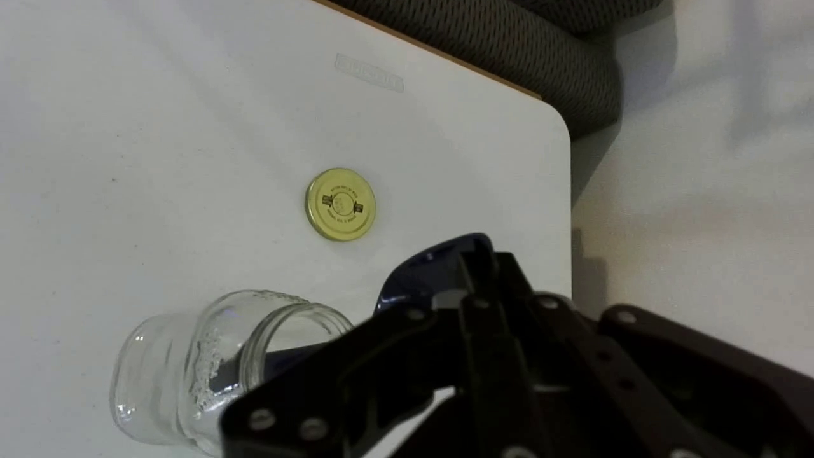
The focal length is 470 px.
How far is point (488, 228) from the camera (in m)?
0.521
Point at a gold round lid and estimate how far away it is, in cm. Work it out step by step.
Position in the image: (340, 201)
Opposite edges: (340, 168), (340, 240)
Span in the image = 240 − 168 = 72 px
True span ≈ 6.6 cm
Distance = focal length × true span / span in the image = 470 × 6.6 / 72 = 43.1 cm
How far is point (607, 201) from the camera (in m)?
0.830
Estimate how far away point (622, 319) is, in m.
0.118
